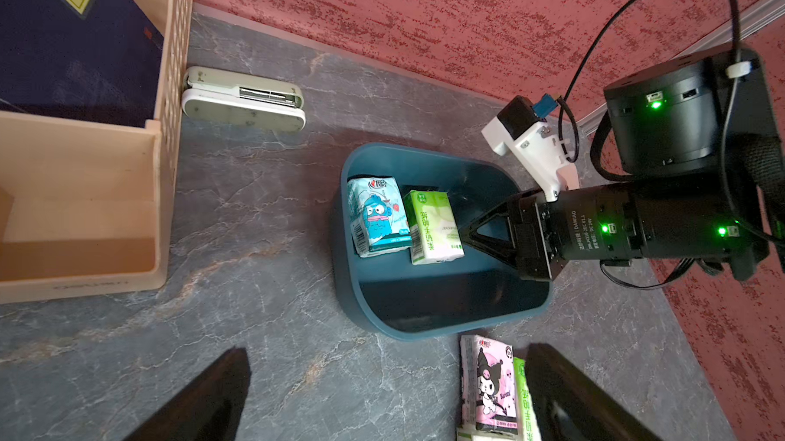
Query: Sideways, where's the stapler compared to the fingertips?
Result: Left by 13.3 cm
Query: Up-down offset from the TCP line to the stapler, per the wrist camera?
Result: Up by 4.0 cm
Query: Distance from the jaw tips to the stapler along the approach axis?
Result: 21.5 cm
